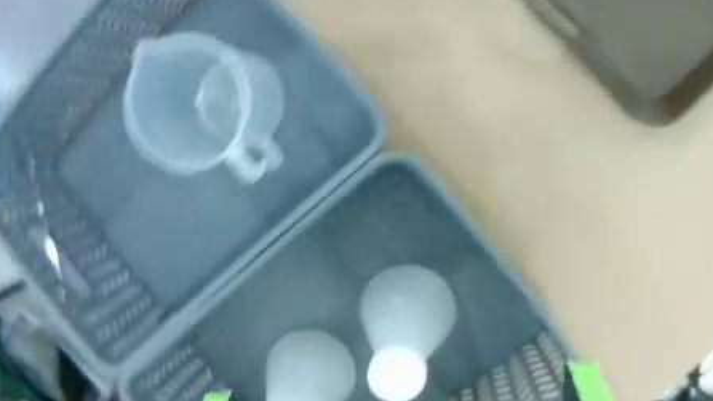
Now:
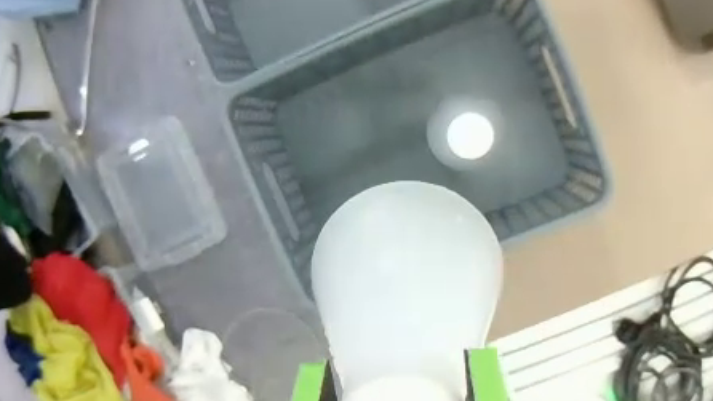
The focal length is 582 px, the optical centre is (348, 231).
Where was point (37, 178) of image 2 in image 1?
[34, 353]
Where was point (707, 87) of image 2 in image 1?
[684, 155]
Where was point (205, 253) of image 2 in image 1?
hidden
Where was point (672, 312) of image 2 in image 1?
[701, 380]
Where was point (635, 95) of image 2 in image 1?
[597, 199]
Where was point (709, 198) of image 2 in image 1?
out of view
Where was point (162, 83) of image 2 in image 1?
hidden
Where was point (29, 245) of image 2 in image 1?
out of view
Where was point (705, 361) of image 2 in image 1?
out of view
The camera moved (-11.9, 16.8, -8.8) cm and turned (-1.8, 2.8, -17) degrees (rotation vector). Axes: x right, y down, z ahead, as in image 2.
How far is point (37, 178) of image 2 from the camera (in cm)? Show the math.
Same point in image 1: (34, 353)
Lens distortion: too large to triangulate
Depth by eye ≈ 151.2 cm
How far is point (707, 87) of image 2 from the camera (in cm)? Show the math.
Same point in image 1: (684, 155)
Lens distortion: too large to triangulate
Depth by eye ≈ 55.3 cm
